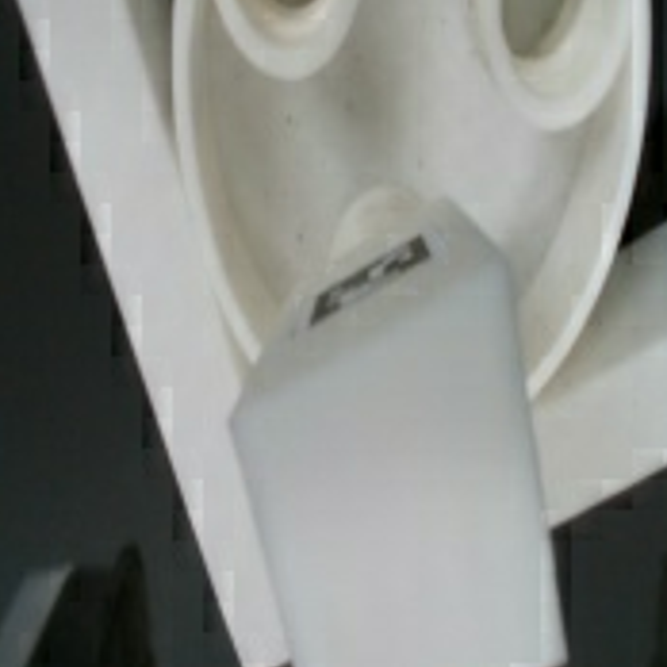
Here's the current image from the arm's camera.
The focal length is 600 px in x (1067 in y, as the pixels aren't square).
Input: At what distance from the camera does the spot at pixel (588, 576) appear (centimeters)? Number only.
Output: 19.5
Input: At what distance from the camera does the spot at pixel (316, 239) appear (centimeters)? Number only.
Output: 15.8
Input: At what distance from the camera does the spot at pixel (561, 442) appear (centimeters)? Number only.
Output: 14.8
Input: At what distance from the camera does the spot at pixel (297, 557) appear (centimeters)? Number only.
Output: 8.0
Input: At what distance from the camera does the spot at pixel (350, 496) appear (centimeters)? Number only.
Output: 7.8
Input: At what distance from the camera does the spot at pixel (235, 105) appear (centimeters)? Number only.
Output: 14.8
